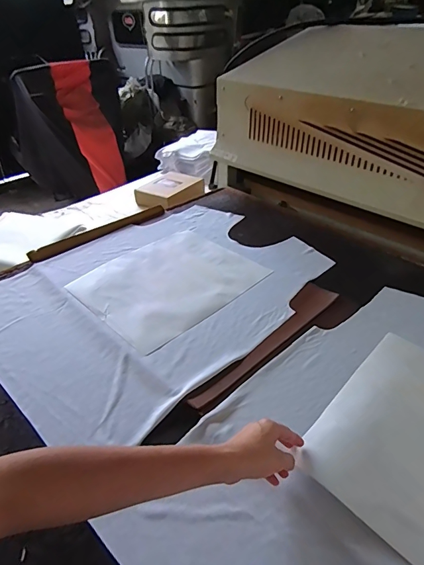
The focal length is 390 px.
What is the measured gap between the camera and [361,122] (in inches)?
38.24

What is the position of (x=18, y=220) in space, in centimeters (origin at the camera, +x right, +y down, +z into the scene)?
(-72.7, -23.2, 145.9)

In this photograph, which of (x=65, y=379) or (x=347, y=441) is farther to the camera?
(x=65, y=379)

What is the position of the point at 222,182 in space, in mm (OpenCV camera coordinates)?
(39, -359, 1392)

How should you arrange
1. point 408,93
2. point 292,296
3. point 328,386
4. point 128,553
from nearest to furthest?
point 128,553, point 328,386, point 292,296, point 408,93

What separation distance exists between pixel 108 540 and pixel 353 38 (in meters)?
1.195

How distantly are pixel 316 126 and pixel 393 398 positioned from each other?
758 mm

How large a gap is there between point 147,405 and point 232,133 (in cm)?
96.7

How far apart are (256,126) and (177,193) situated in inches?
23.70

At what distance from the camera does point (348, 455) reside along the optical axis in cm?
53.4

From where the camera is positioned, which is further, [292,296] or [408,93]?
[408,93]

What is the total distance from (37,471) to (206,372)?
364 mm

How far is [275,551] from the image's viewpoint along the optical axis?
45.1 centimetres

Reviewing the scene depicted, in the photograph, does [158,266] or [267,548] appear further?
[158,266]

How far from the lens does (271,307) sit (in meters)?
0.803

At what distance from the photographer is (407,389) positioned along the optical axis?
25.00 inches

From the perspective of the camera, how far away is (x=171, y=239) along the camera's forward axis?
1.034 metres

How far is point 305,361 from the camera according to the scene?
0.685 meters

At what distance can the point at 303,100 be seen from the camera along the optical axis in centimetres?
107.4

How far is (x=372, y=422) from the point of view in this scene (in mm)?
582

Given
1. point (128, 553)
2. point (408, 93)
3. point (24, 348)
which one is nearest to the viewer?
point (128, 553)

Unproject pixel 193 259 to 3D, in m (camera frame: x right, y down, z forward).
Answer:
(-0.045, -0.058, 0.958)

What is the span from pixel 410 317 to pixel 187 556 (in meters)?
0.594
